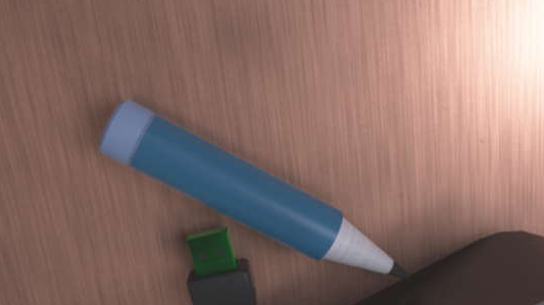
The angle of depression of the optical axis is 78 deg.
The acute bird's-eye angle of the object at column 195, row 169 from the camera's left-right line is 29 deg.
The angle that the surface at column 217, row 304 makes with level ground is 0 deg.
